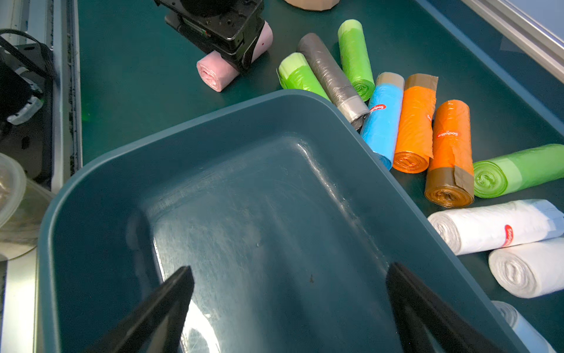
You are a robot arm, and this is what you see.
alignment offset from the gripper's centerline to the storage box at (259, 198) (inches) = left: 1.2, down: 1.7
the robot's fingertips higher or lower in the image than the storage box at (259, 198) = lower
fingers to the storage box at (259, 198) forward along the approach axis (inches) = 5.0
